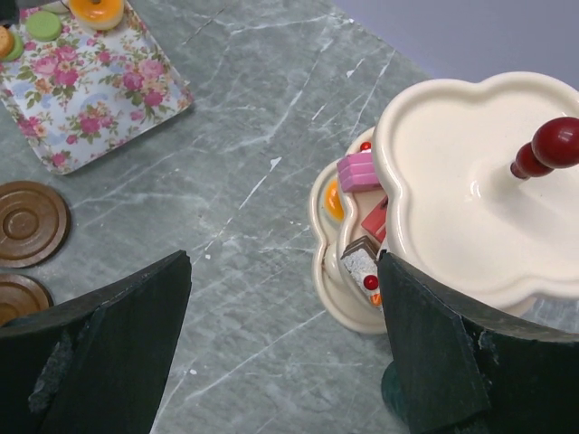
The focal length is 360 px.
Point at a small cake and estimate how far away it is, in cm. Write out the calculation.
Position in the image: (356, 174)
Edges: (352, 153), (362, 191)
Apparent span = √((362 - 352)² + (191 - 153)²) = 39 px
Physical span ≈ 3.9 cm
Depth = focal length · physical span / apparent span = 360 · 3.9 / 39 = 36.0 cm
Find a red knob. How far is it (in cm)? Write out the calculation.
Position in the image: (554, 148)
Edges: (539, 128), (552, 168)
Apparent span = √((552 - 539)² + (168 - 128)²) = 42 px
Physical span ≈ 2.5 cm
Depth = focal length · physical span / apparent span = 360 · 2.5 / 42 = 21.4 cm
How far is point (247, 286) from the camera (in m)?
0.468
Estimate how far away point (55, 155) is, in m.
0.468
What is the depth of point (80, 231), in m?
0.454
